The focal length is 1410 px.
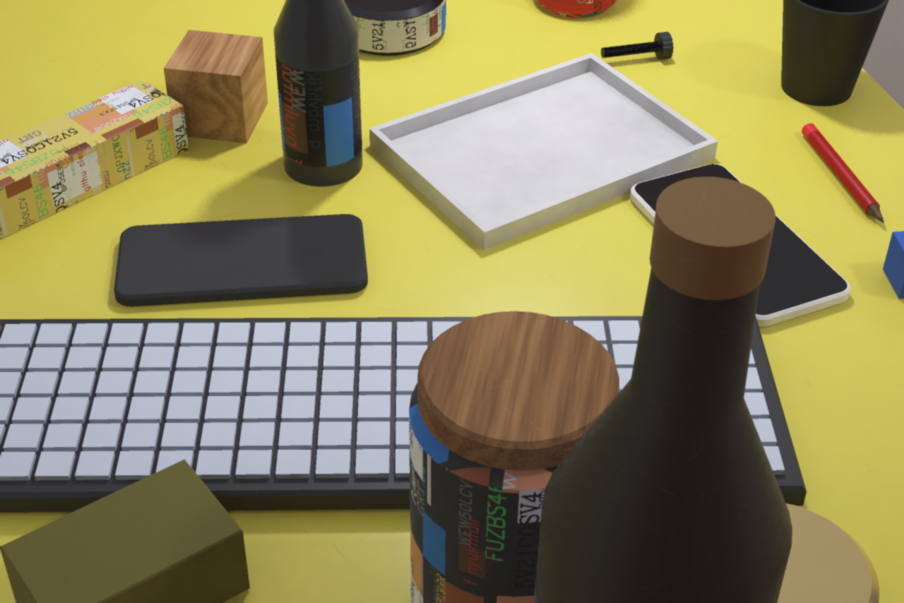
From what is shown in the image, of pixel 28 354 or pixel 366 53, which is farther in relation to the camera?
pixel 366 53

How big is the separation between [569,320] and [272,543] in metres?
0.209

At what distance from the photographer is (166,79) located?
900 millimetres

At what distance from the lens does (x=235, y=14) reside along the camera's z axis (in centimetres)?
105.4

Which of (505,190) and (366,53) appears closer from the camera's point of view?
(505,190)

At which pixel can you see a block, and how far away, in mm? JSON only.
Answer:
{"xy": [218, 84], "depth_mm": 895}

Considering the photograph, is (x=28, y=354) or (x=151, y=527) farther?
(x=28, y=354)

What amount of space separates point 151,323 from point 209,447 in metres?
0.104

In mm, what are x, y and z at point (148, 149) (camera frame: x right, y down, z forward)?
(-191, -96, 888)

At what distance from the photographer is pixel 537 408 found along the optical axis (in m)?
0.524

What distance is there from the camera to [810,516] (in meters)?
0.631

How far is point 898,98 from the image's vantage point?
2.501m

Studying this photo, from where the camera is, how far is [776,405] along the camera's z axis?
28.20 inches

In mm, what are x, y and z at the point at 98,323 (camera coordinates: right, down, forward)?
(-190, 12, 759)

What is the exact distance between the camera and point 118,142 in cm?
86.7

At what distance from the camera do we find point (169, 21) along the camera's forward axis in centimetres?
104.4

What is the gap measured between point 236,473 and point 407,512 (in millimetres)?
84

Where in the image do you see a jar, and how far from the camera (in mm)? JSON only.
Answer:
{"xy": [495, 448], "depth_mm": 512}

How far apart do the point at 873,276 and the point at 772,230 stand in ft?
1.631
